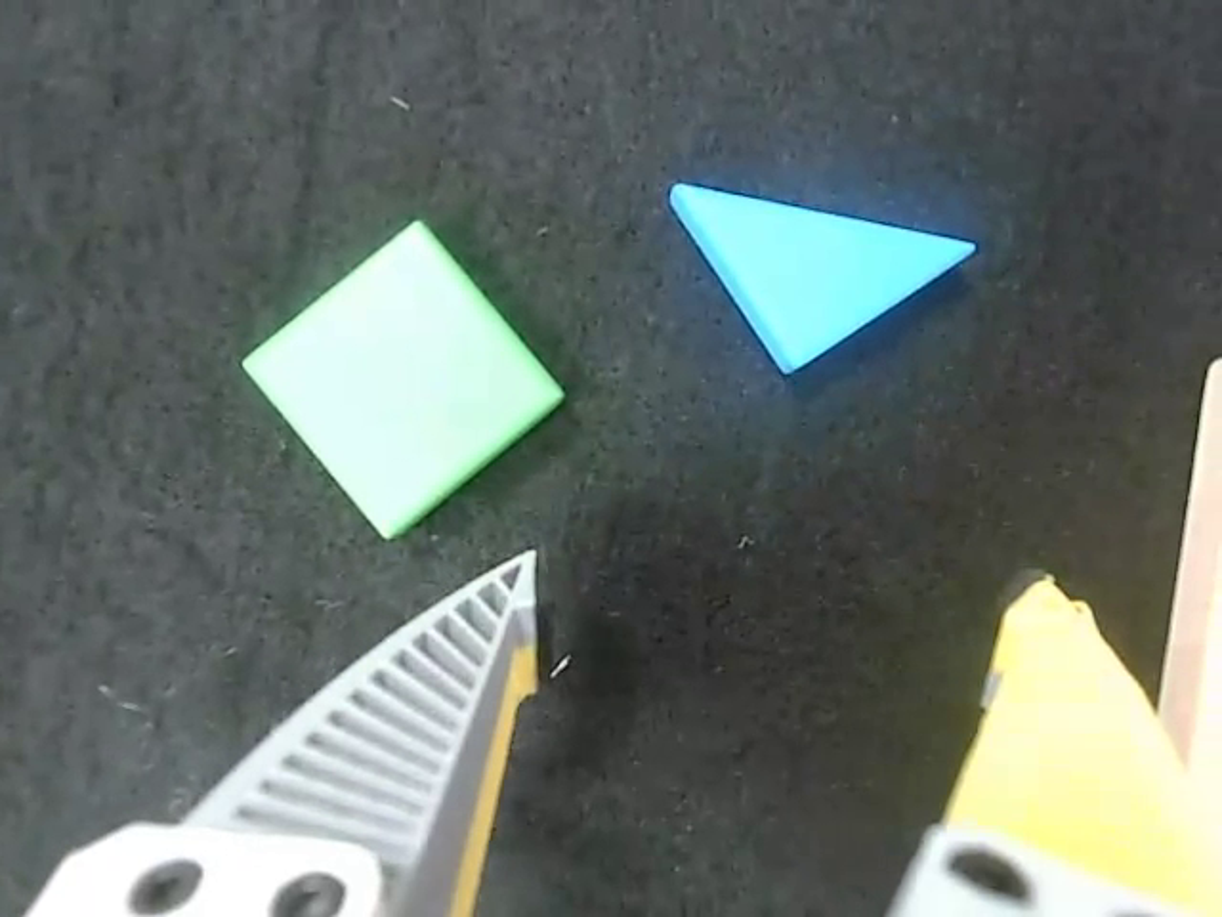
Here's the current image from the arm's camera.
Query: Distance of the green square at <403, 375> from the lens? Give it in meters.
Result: 0.132 m
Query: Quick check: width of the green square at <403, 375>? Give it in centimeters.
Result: 3.5 cm
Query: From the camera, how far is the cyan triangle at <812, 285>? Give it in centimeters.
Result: 13.3 cm
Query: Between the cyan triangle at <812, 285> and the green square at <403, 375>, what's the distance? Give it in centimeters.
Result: 6.4 cm
